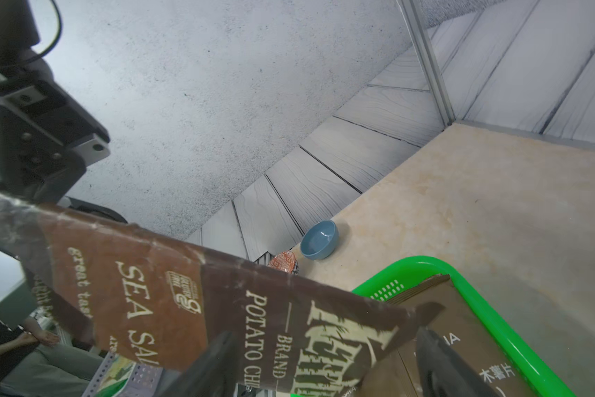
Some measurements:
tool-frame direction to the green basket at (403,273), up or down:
down
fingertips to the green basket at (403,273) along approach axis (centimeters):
20.5
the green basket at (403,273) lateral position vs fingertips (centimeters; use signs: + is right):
11.0
